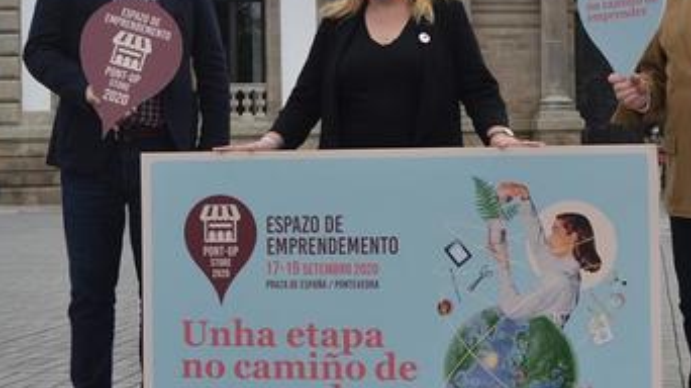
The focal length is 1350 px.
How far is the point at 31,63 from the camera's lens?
18.1ft

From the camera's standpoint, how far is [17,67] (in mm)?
25941

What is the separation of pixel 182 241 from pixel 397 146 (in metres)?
0.89

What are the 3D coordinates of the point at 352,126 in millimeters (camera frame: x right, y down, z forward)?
(29, -268, 5332)

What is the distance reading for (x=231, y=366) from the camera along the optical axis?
4972 millimetres

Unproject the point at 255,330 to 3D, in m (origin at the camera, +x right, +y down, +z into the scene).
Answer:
(-0.32, 0.49, 4.96)

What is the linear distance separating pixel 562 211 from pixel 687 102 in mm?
706

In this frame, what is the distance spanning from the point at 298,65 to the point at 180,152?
70.5ft

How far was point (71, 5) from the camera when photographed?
18.1 feet

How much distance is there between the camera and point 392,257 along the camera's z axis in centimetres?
481

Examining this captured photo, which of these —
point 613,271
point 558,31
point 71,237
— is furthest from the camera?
point 558,31

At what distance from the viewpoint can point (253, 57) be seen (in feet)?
86.8

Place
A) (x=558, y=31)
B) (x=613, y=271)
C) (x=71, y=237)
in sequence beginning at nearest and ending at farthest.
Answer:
1. (x=613, y=271)
2. (x=71, y=237)
3. (x=558, y=31)

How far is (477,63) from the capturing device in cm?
536

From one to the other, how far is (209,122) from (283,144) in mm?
369

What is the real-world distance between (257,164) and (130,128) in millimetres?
761

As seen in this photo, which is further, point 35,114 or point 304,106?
point 35,114

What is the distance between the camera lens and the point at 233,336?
498 centimetres

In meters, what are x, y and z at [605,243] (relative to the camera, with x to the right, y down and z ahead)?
(0.89, 0.17, 4.60)

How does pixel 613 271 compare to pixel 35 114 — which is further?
pixel 35 114

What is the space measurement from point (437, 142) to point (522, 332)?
942 mm

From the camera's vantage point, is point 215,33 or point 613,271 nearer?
point 613,271

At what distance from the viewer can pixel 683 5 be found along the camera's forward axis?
5033 mm
